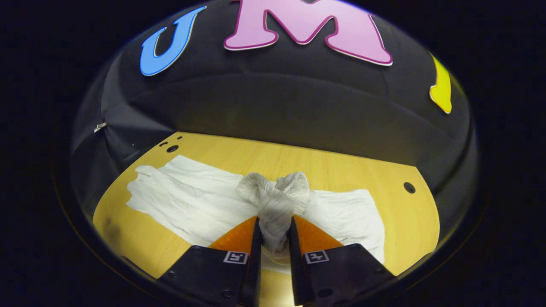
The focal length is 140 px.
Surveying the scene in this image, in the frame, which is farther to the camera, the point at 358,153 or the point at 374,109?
the point at 358,153

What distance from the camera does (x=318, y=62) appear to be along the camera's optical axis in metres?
0.252

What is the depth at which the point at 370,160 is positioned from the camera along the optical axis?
45.7 cm

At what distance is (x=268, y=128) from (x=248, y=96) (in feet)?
0.466

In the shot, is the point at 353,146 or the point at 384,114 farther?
the point at 353,146

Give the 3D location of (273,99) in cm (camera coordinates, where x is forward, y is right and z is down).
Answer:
(36.6, -0.2, -18.8)

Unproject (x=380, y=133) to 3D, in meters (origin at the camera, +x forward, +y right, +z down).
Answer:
(0.360, 0.371, -0.092)

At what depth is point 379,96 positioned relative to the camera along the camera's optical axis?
0.267 metres

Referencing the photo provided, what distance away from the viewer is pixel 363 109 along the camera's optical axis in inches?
12.52

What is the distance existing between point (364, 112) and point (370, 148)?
17.3cm

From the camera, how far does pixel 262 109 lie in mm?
399

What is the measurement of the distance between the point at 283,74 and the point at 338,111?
19.8 centimetres

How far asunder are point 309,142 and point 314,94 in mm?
195

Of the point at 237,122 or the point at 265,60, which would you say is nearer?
the point at 265,60

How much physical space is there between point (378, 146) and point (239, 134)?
535mm

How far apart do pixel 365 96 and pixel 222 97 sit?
17.50 inches

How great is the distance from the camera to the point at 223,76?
32.7 cm

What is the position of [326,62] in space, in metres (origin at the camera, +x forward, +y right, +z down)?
(0.247, 0.134, -0.271)

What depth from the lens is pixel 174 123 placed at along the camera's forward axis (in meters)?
0.518

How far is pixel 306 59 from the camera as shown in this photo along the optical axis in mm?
255

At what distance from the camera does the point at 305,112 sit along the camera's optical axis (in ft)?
1.244
